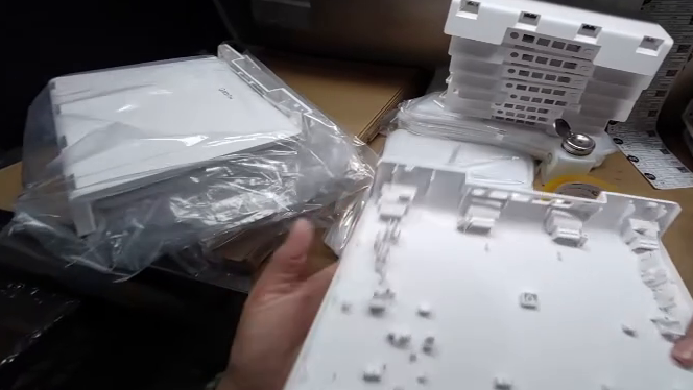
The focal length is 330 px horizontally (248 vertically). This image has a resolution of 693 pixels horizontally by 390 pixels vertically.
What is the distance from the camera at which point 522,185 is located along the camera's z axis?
0.39 meters

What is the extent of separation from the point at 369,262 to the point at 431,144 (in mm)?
314

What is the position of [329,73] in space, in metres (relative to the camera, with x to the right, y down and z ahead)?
(-0.041, -0.318, 0.658)

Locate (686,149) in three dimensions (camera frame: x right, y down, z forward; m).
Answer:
(0.552, -0.080, 0.393)

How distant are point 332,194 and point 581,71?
332 mm

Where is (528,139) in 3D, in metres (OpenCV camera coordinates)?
(0.255, -0.100, 0.421)

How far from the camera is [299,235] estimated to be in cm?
24.7

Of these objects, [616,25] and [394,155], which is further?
[394,155]

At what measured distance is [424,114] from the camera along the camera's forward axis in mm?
480

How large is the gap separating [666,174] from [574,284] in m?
0.40

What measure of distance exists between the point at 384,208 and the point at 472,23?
25.8 centimetres

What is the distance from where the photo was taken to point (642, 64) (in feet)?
0.74

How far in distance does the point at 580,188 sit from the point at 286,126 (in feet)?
1.14

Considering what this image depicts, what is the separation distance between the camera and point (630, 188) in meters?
0.38

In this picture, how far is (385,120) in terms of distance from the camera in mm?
520

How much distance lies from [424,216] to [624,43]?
0.29 meters

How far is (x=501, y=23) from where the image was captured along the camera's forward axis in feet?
0.86

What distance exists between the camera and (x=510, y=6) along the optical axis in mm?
255

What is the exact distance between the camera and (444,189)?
0.23 metres
